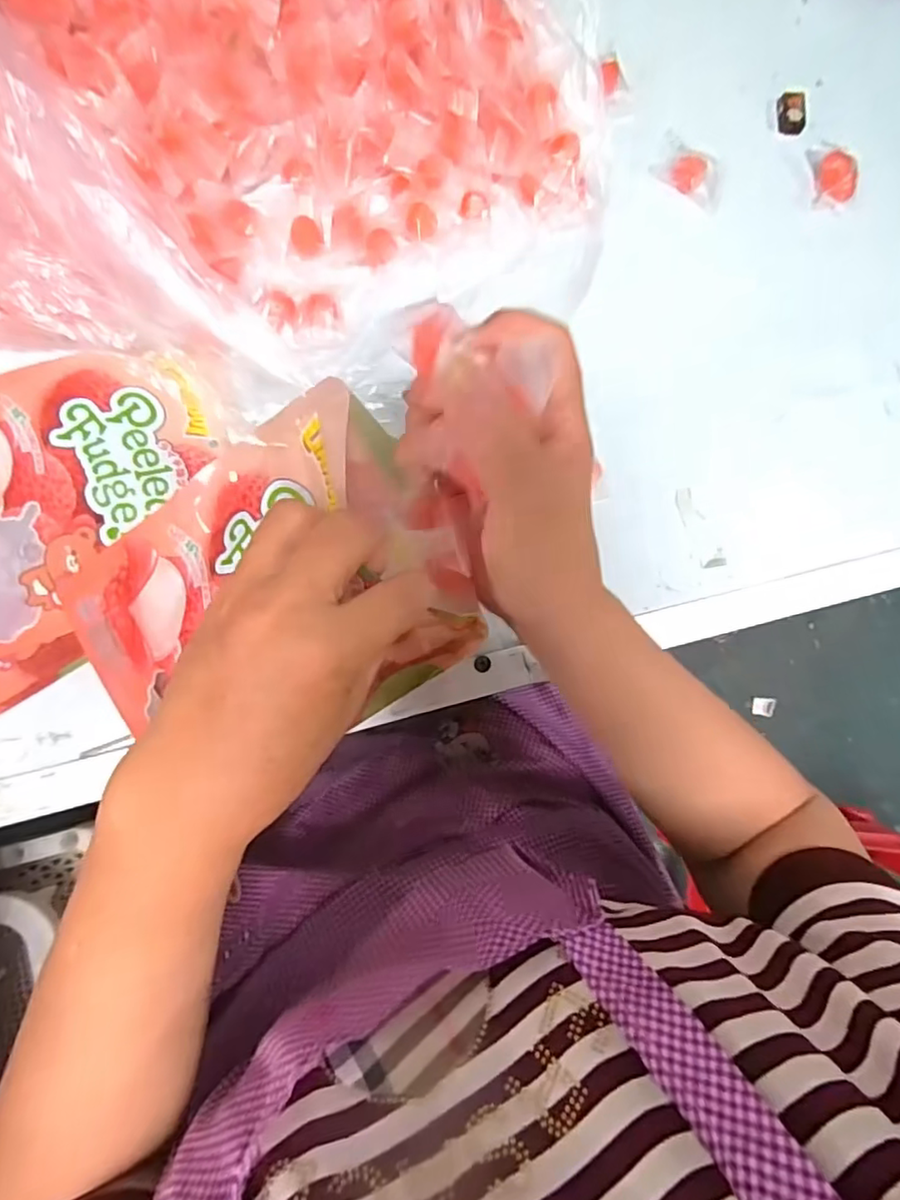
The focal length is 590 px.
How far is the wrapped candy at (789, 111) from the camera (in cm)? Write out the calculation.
Endpoints: (790, 90), (790, 137)
Physical span ~ 3.3 cm
Span in the image = 137 - 90 = 47 px
Depth = focal length * physical span / span in the image = 590 * 3.3 / 47 = 41.4 cm
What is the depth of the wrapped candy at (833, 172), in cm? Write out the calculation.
Endpoints: (834, 146), (834, 206)
Physical span ~ 4.1 cm
Span in the image = 206 - 146 = 60 px
Depth = focal length * physical span / span in the image = 590 * 4.1 / 60 = 40.3 cm
